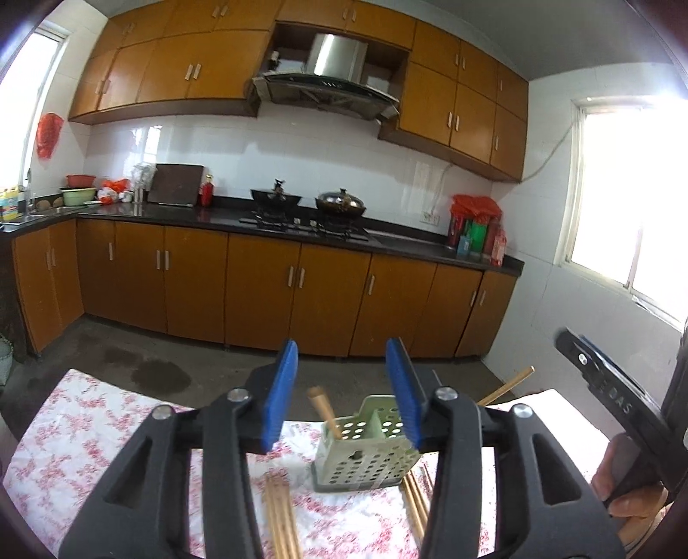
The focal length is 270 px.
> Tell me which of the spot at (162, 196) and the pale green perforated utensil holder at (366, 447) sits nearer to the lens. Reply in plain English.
Between the spot at (162, 196) and the pale green perforated utensil holder at (366, 447), the lens is nearest to the pale green perforated utensil holder at (366, 447).
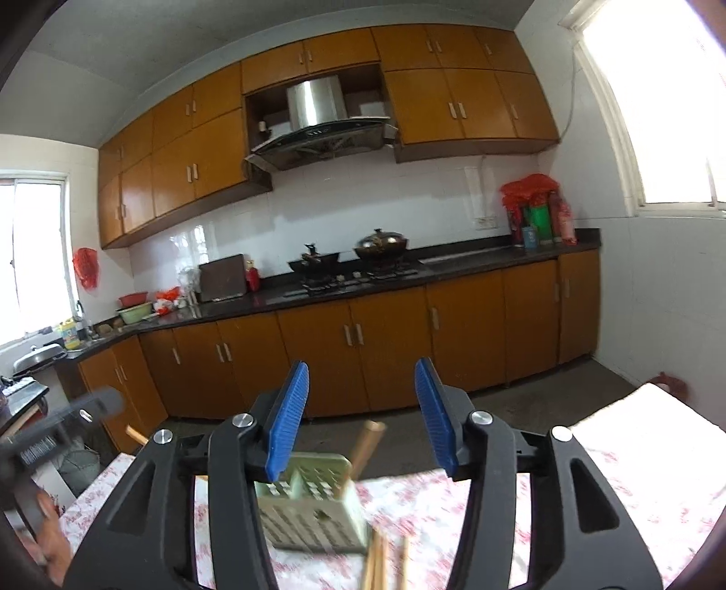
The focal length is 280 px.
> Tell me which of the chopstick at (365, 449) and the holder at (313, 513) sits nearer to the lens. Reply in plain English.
Between the chopstick at (365, 449) and the holder at (313, 513), the lens is nearest to the chopstick.
